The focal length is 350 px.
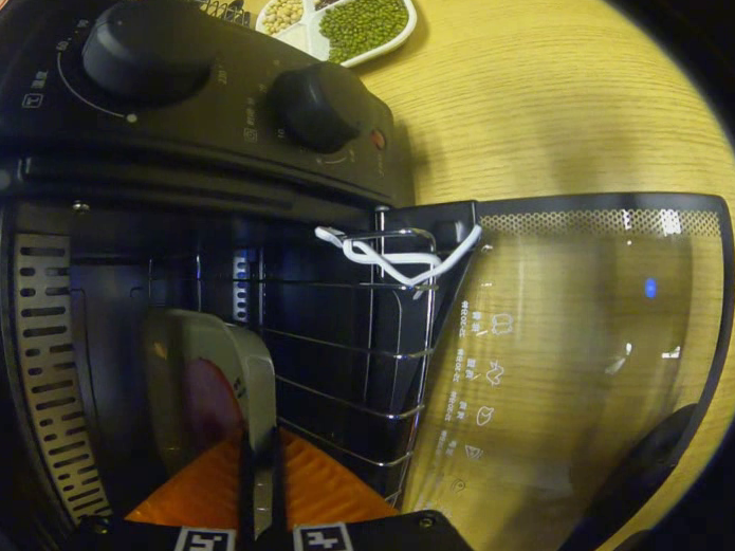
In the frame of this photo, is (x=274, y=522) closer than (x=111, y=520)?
No

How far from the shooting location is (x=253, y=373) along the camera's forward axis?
127mm

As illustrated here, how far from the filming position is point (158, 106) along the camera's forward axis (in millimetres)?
61

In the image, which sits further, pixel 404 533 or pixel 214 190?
pixel 214 190

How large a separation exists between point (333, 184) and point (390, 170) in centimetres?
4.4

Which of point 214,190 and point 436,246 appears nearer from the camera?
point 214,190

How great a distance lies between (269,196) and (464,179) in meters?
0.103

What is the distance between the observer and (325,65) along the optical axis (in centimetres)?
9.7

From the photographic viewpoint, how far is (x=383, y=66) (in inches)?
6.87

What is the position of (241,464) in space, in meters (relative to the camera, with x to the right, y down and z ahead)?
(-0.040, 0.078, 0.098)

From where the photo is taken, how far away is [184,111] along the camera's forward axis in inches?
2.65

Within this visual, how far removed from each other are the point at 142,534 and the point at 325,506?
5.3cm

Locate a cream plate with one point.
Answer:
[191,363]

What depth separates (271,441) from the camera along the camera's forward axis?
0.118 m

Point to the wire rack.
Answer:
(355, 373)

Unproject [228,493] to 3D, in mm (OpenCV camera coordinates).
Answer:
(-36, 77, 77)

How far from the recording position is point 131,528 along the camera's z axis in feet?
0.140

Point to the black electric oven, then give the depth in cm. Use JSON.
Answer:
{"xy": [165, 109], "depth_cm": 6.3}

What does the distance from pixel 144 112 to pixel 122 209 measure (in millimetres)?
30

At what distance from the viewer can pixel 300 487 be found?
0.288 feet
